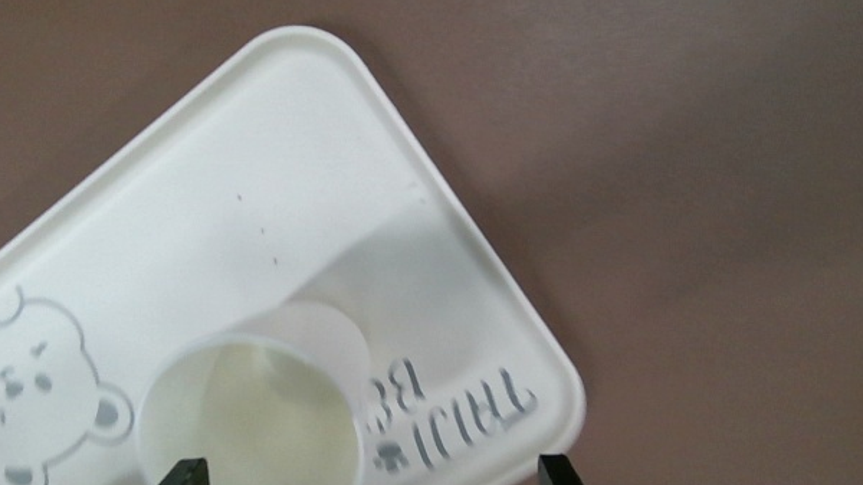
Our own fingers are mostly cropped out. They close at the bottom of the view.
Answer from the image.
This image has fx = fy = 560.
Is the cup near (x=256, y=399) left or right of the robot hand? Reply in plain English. In this image, the cup near (x=256, y=399) sits on the gripper's left.
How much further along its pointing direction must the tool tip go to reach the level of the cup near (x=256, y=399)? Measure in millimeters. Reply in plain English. The approach-axis offset between the TCP and the cup near (x=256, y=399) is 88 millimeters.
